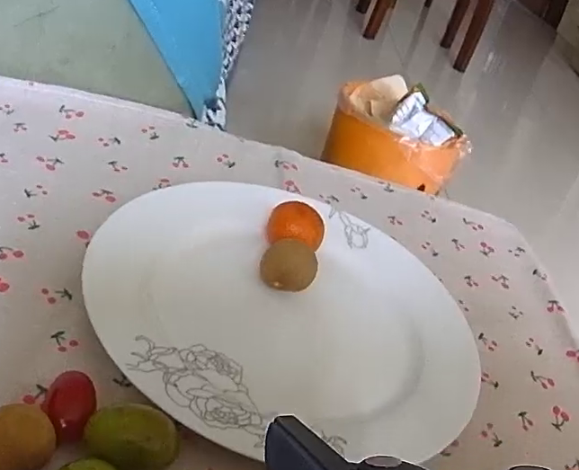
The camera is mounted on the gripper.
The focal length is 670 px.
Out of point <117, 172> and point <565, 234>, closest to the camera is point <117, 172>.
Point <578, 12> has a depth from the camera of 3417 mm.
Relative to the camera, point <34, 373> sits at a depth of 254 mm.
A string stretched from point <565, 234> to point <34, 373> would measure 1471 mm.
